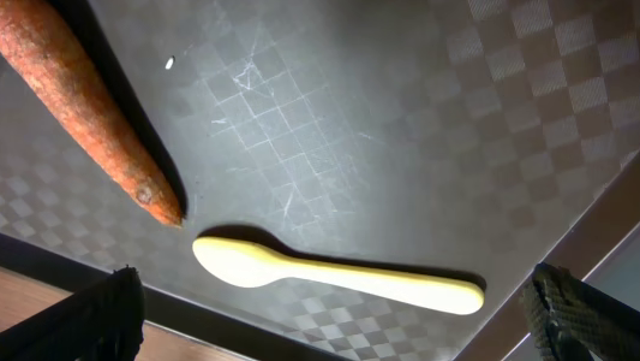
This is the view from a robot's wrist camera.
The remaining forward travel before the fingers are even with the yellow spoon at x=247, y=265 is 4 inches.
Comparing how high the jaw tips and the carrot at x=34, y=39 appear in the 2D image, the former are lower.
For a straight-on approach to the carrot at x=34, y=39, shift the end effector 5 inches to the left and 2 inches up.
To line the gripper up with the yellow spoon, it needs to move 2 inches to the left.
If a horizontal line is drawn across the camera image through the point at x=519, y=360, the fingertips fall above it.
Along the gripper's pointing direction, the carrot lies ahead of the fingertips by 3 inches.
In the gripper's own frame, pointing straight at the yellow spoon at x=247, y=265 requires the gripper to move down.
